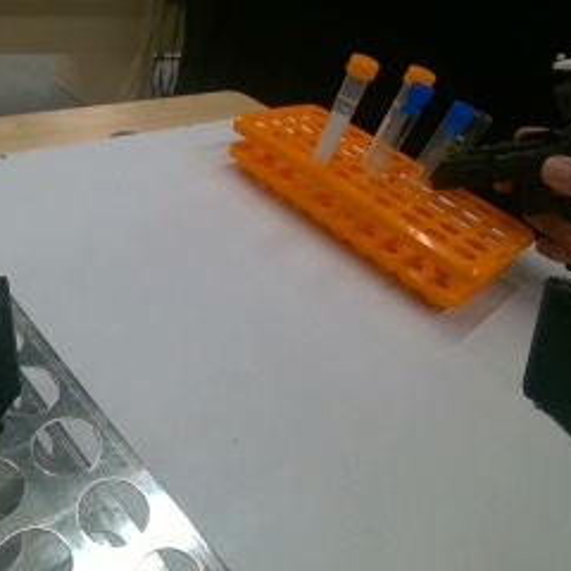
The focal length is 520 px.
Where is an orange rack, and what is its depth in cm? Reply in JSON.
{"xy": [441, 241], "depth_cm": 36.2}
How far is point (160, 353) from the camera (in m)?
0.280
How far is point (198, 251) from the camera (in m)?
0.363
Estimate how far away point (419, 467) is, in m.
0.263
